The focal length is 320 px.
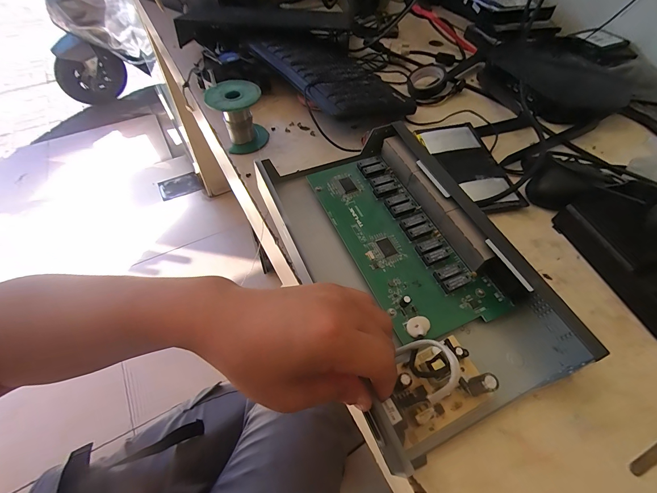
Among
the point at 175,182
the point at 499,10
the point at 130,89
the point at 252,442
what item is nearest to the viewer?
the point at 252,442

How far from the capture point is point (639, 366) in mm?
267

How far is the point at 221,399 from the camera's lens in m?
0.474

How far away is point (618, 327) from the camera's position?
0.945ft

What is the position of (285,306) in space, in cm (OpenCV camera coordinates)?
(-2.5, 3.6, 19.1)

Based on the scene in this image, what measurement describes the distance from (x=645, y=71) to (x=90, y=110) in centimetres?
195.4

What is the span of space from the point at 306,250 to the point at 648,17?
668 mm

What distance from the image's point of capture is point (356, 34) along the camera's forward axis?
59.0 cm

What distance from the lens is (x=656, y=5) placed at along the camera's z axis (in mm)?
491

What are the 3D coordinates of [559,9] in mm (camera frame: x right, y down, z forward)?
(418, -428, 576)

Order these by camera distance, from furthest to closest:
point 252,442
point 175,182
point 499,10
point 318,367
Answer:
1. point 175,182
2. point 499,10
3. point 252,442
4. point 318,367

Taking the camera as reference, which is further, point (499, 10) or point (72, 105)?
point (72, 105)

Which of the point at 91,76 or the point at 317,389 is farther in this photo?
the point at 91,76

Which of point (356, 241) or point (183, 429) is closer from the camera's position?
point (356, 241)

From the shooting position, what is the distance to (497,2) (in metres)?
0.600

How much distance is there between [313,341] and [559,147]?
44.3cm

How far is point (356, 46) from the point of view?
575mm

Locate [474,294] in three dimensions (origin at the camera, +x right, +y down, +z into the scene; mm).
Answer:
(132, 43, 289)

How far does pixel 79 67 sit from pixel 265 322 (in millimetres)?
1792

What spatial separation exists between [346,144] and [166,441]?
441 mm

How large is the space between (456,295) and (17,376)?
13.58 inches

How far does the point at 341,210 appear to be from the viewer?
1.094ft

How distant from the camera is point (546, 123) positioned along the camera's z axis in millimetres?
464
